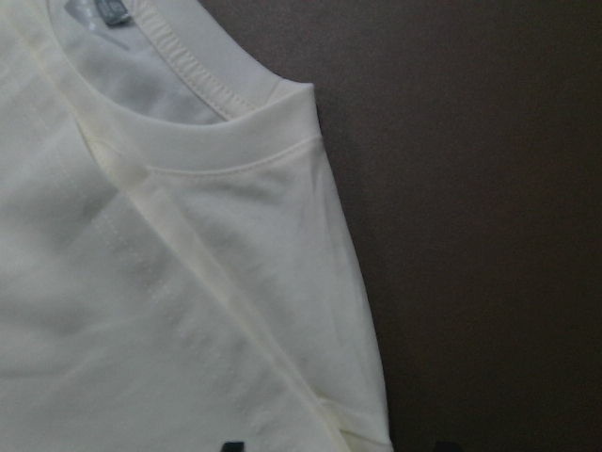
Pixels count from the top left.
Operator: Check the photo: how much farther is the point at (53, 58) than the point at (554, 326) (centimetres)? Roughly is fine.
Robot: 3 cm
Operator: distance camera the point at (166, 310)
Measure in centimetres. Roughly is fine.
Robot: 17 cm
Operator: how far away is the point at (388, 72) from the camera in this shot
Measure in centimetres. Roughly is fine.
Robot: 18 cm
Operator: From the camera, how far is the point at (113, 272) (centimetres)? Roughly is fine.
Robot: 18 cm
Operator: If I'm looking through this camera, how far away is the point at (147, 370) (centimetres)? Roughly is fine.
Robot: 17 cm
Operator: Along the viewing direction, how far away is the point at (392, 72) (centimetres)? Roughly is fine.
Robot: 18 cm
